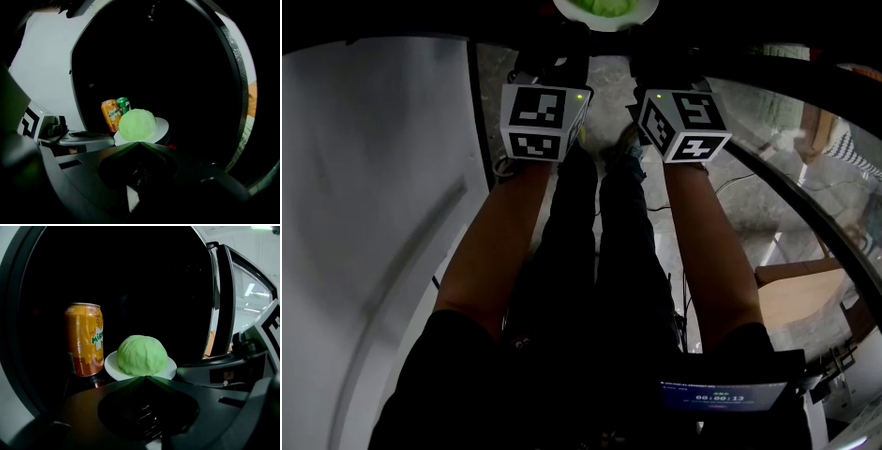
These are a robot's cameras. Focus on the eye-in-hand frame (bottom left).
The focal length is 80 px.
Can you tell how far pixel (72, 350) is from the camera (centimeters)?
9.9 centimeters

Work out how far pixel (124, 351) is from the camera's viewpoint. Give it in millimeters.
142 millimeters

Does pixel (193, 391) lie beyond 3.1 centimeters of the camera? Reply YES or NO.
YES

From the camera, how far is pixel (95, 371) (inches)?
5.0 inches

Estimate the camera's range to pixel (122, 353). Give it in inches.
5.6 inches

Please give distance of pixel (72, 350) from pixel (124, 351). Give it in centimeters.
8.3 centimeters

